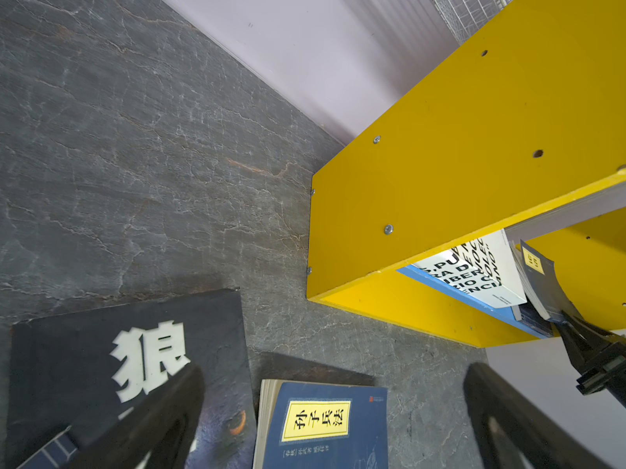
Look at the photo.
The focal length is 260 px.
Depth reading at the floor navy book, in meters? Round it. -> Its depth is about 0.27 meters.
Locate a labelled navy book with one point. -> (x=539, y=280)
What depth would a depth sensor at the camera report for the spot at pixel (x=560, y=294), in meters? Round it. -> The depth is 0.46 meters.
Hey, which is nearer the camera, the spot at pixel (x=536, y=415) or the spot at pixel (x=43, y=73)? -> Looks like the spot at pixel (x=536, y=415).
